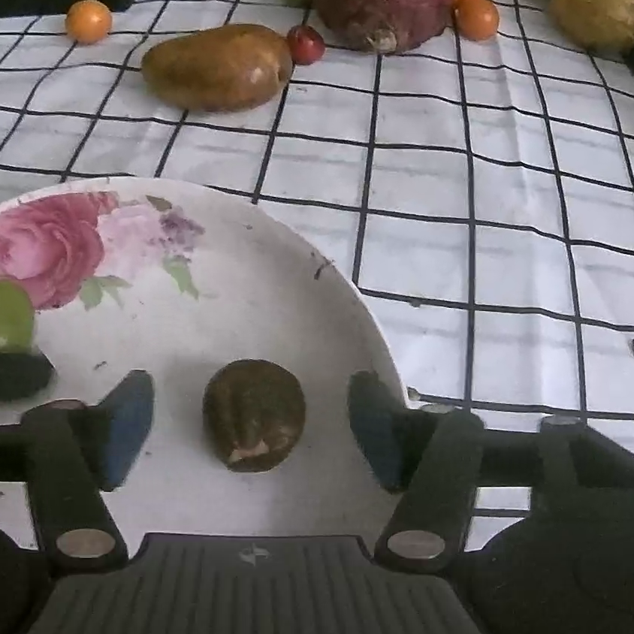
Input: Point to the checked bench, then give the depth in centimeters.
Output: (x=448, y=191), 24 centimetres
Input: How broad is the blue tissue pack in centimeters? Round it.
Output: not visible
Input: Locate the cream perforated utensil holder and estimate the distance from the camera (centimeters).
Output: not in frame
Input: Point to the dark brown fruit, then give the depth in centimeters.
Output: (x=255, y=414), 16 centimetres
